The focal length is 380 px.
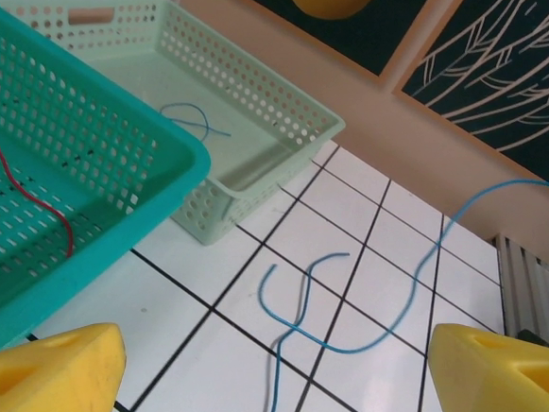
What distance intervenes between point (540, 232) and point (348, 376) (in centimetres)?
48.1

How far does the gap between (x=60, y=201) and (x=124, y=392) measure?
0.17 meters

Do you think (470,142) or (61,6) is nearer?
(61,6)

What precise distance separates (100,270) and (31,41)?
8.93 inches

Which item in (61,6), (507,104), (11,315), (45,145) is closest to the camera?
(11,315)

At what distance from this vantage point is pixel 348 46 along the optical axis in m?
0.60

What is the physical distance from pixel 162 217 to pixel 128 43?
0.41m

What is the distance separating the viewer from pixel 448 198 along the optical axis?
64.7 centimetres

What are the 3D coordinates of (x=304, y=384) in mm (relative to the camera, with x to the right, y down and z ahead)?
(25, 145, 303)

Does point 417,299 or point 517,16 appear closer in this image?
point 417,299

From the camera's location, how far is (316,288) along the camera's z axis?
380mm

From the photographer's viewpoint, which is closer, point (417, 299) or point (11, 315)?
point (11, 315)

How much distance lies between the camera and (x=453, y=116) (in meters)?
0.58

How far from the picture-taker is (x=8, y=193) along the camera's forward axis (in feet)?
1.01

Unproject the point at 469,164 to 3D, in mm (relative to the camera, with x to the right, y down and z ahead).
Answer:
(317, -67, 607)

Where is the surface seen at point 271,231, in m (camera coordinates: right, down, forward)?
(-0.003, 0.028, 0.411)

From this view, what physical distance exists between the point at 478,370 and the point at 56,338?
89mm

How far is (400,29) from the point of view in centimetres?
55.9

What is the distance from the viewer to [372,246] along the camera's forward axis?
0.47 metres

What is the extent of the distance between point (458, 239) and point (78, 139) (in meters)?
0.52

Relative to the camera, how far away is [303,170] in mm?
524

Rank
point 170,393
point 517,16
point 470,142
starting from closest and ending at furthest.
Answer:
point 170,393 < point 517,16 < point 470,142

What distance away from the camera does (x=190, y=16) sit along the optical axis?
53.5 cm
